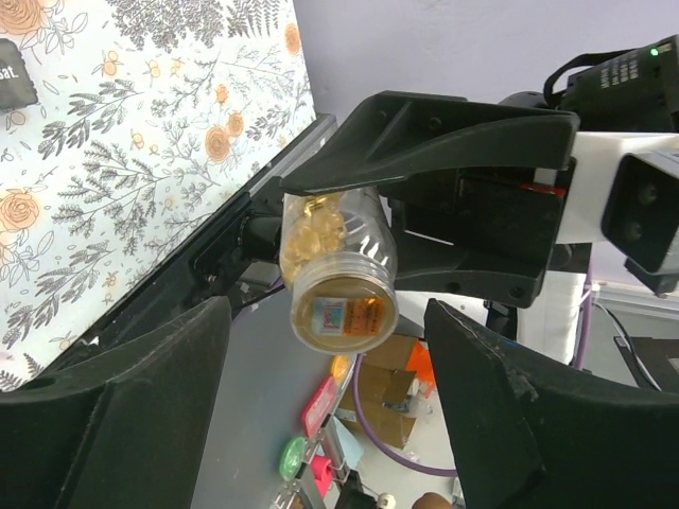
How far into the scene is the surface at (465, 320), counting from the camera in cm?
Close to 11.7 centimetres.
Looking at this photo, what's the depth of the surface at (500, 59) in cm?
It's roughly 54.8 centimetres from the lens.
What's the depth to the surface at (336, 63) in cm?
I'd estimate 63.7 centimetres.
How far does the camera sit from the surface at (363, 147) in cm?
19.4 centimetres from the camera.
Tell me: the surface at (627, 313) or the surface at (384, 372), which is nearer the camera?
The nearer one is the surface at (627, 313).
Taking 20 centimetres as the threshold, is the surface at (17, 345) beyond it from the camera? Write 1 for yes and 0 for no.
1
